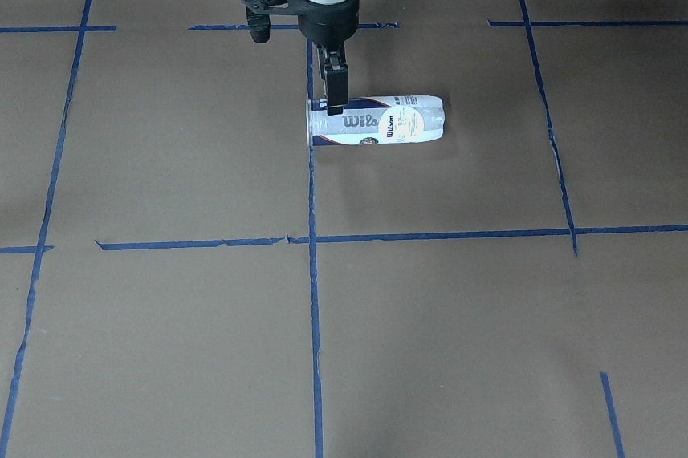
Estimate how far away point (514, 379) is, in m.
0.763
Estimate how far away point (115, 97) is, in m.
0.919
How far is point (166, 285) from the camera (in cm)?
79.8
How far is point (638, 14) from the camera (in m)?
1.046
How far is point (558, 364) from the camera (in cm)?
77.4
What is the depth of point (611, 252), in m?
0.847
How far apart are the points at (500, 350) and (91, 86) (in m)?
0.766
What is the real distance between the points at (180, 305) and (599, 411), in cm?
59.3
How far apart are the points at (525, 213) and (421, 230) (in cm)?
17.0
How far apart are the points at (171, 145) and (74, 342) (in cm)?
31.9
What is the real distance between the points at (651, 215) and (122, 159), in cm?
84.2
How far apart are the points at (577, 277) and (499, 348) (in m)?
0.166
